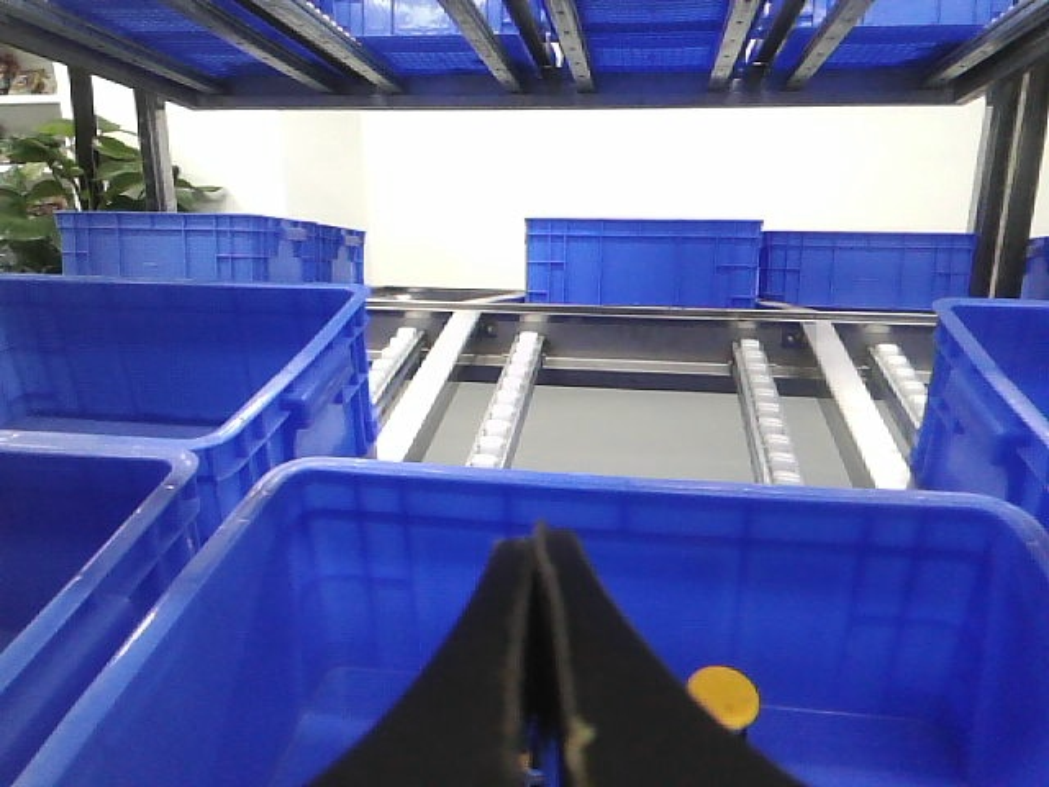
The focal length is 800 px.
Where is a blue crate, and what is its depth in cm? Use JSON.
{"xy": [584, 261], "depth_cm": 152.0}
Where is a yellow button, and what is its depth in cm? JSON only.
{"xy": [723, 689], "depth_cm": 43.6}
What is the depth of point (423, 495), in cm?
48.7
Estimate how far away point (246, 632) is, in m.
0.443
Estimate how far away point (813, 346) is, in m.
1.043
